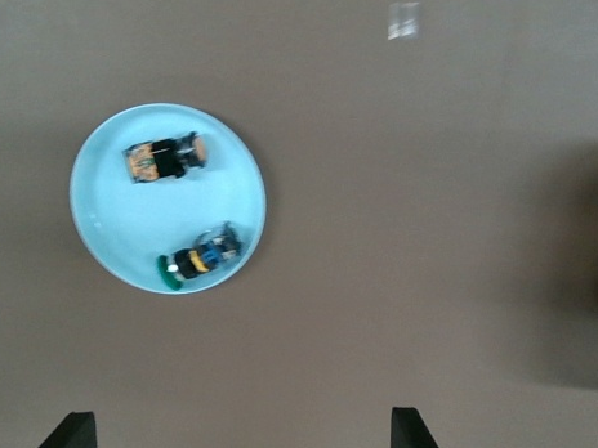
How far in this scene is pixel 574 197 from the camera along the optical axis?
477 millimetres

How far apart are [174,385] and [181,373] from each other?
0.055 ft

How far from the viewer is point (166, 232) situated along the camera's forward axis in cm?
48.8

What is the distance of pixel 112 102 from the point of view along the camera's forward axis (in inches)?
18.12

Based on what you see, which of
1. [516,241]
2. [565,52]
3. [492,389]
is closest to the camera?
[565,52]

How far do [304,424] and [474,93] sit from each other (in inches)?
15.04

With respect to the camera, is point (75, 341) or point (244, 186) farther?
point (75, 341)

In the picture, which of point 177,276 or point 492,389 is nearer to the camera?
point 177,276

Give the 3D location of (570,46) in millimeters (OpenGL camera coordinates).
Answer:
(235, 154, -442)

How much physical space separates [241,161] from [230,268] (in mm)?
105

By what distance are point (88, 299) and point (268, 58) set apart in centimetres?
30.6

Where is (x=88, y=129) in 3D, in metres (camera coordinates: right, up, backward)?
(-0.201, 0.090, -0.467)

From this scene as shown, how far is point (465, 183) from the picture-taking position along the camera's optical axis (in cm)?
47.5

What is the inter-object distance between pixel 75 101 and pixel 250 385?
0.339 metres

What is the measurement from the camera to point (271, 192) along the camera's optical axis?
0.481m

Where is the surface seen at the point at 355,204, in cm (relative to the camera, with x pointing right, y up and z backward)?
(5.3, 1.9, -48.2)

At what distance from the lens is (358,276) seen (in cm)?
50.1

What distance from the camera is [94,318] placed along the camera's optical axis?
51.9 cm

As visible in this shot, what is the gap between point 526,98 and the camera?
1.489 feet

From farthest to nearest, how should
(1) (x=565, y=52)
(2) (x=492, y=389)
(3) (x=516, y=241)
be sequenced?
(2) (x=492, y=389) → (3) (x=516, y=241) → (1) (x=565, y=52)

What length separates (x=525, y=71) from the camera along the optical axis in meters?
0.448

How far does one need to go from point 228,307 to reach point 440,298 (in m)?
0.214

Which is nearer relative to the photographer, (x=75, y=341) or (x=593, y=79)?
(x=593, y=79)
